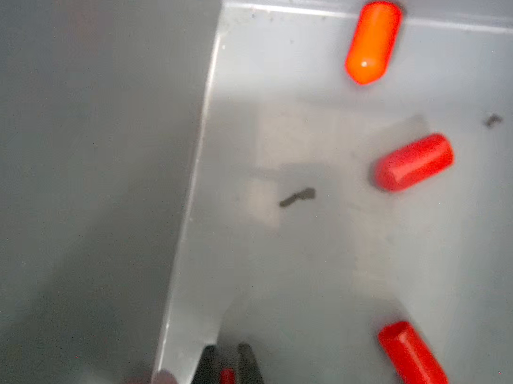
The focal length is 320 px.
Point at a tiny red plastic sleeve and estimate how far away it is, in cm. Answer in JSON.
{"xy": [418, 367], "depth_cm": 9.0}
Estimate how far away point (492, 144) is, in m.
0.093
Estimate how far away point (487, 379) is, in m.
0.092
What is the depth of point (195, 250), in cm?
11.0
